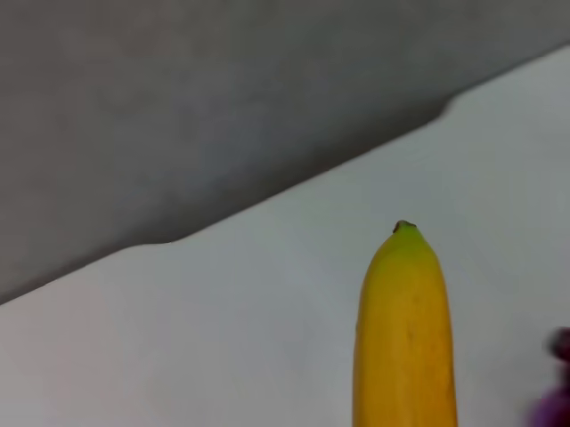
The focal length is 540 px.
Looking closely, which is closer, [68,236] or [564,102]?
[68,236]

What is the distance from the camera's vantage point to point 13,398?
1.389 feet

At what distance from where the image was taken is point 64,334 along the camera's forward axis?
0.451m

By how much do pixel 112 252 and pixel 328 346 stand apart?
0.228m

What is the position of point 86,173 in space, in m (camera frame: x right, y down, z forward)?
(-0.158, -0.035, 0.449)

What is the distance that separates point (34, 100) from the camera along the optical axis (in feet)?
1.281

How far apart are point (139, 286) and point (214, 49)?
0.686 feet

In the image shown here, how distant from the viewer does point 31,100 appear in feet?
1.275

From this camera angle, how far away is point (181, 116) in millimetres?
456

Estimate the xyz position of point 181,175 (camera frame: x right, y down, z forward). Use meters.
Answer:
(-0.089, -0.037, 0.495)

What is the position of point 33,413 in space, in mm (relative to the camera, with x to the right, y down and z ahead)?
(-186, 150, 415)

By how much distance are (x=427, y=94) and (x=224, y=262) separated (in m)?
0.305

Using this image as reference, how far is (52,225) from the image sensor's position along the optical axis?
46.6cm

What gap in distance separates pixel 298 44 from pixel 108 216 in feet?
0.741

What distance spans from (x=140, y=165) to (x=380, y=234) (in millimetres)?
223

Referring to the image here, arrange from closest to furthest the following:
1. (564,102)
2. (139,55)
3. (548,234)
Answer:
(139,55)
(548,234)
(564,102)

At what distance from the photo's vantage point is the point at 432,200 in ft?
1.746

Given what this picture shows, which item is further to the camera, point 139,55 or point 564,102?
point 564,102

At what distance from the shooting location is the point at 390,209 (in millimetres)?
523

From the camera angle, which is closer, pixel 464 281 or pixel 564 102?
pixel 464 281

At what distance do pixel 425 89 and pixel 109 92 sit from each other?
345mm

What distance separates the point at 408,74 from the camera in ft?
1.860

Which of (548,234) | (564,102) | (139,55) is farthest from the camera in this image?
(564,102)
